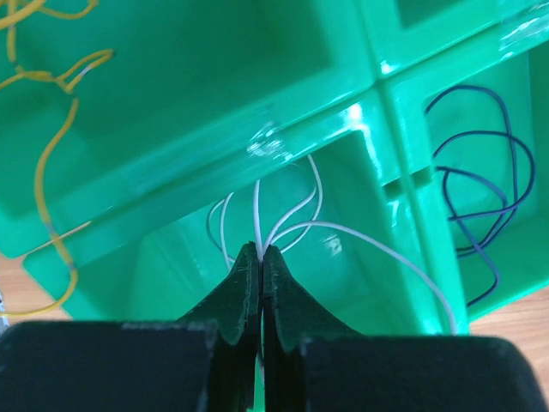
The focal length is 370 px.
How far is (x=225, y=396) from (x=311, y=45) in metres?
0.098

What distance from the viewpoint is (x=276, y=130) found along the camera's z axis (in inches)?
4.15

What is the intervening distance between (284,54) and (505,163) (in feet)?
0.505

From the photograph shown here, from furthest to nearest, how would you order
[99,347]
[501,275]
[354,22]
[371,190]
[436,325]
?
[501,275], [436,325], [371,190], [354,22], [99,347]

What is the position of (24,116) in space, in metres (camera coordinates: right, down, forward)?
(-0.088, -0.031, 0.127)

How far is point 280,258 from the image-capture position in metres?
0.125

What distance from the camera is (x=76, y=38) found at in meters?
0.152

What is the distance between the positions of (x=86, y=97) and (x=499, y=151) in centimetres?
22.2

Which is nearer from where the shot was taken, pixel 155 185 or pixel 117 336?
pixel 117 336

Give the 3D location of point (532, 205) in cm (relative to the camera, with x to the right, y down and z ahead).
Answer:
(16.5, 0.0, 23.9)

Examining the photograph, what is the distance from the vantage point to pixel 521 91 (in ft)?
0.666

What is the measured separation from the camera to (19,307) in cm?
20.3

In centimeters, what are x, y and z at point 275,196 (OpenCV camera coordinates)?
(0.0, -0.5, 20.3)

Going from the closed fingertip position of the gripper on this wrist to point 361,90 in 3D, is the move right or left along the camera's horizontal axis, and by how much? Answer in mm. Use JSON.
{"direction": "right", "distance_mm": 30}

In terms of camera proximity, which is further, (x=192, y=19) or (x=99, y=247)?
(x=192, y=19)

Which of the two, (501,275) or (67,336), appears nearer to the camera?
(67,336)

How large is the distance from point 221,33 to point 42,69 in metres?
0.077

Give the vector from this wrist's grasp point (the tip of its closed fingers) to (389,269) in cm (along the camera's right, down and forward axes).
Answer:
(5.4, 0.9, 1.1)

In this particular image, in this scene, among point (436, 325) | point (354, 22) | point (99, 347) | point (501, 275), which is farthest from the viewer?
point (501, 275)

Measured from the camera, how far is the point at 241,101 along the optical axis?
4.32 inches

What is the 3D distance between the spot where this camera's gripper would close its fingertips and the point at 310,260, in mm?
84

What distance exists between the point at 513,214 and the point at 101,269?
0.750ft

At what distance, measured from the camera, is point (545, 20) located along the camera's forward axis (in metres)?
0.107

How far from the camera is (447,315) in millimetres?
154

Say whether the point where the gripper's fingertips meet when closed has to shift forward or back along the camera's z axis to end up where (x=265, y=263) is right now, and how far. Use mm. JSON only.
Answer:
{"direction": "back", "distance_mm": 28}

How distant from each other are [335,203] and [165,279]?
9.8 centimetres

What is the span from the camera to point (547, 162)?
0.711ft
